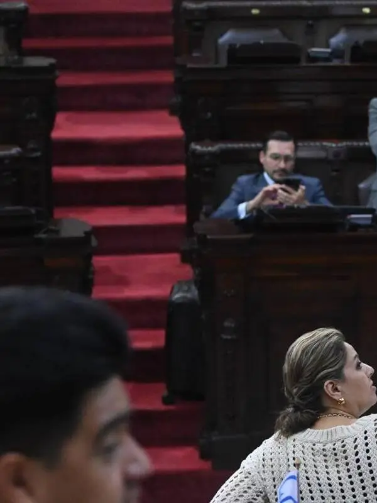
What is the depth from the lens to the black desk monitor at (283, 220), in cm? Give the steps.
Edges: (237, 220), (344, 219)
True size parallel to the image plane ≈ 38.3 cm
Apparent size = √((344 − 237)² + (220 − 219)²) = 107 px
Focal length ≈ 2750 px
Depth = focal length × true size / apparent size = 2750 × 38.3 / 107 = 984.3 cm
